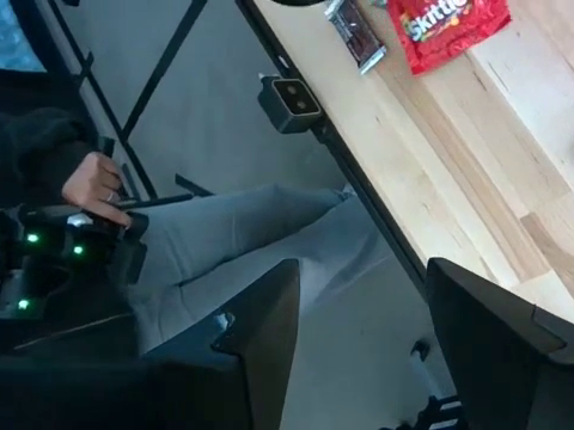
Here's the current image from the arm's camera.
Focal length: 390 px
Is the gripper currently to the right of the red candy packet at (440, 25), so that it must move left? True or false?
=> False
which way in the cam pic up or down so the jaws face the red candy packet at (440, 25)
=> Up
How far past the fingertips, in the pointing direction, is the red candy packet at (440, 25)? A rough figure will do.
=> 10 inches
